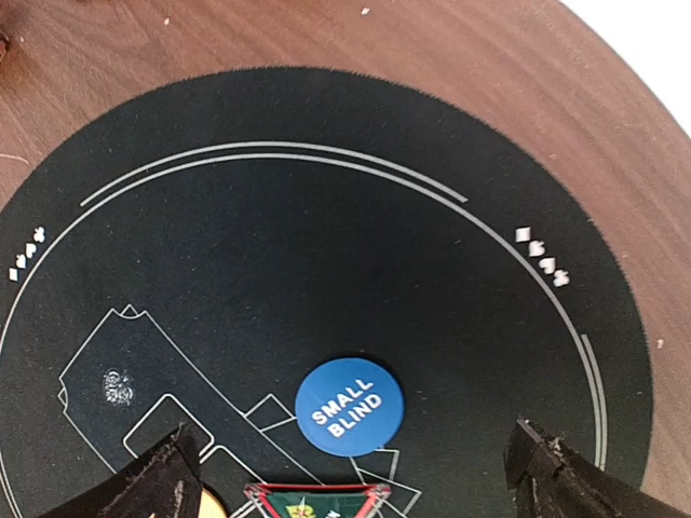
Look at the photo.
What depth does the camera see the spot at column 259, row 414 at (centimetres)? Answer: 15.7
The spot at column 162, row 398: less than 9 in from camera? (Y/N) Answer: Y
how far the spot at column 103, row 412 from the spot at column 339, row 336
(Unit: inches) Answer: 5.3
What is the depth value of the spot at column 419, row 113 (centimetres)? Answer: 17.6
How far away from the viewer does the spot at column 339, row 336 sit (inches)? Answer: 6.4
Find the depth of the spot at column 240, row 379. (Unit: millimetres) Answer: 158
